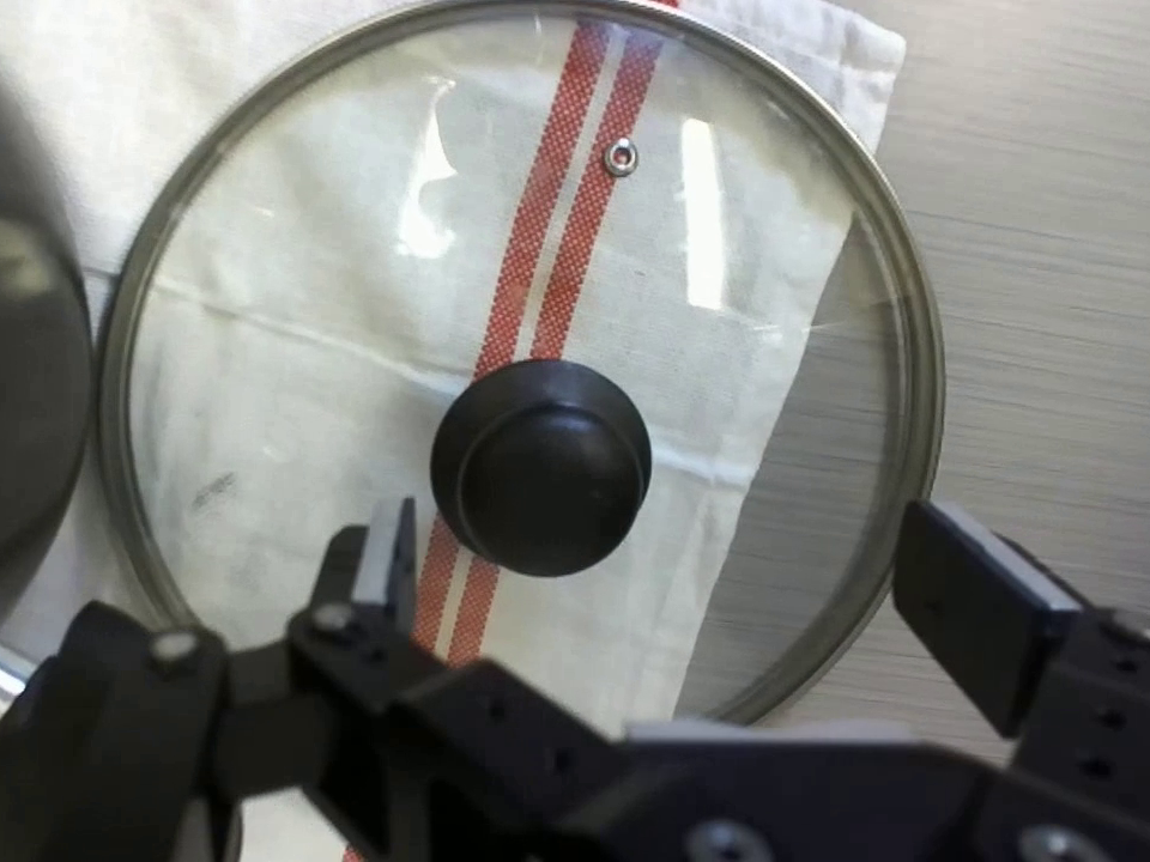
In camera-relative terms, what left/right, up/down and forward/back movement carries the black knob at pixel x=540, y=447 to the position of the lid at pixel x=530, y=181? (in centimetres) 0.1 cm to the left, then 7.7 cm up, then 2.8 cm forward
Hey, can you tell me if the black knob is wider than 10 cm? no
